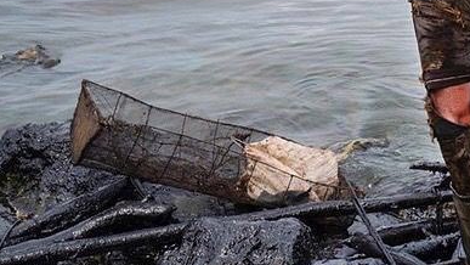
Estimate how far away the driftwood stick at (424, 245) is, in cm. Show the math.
Edge pixels: (395, 249), (460, 238)
True span: about 30.9 cm
Span in pixels = sqrt((460 - 395)^2 + (249 - 238)^2) = 66 px
Focal length: about 1080 px
Depth = focal length * true span / span in pixels = 1080 * 30.9 / 66 = 505.6 cm
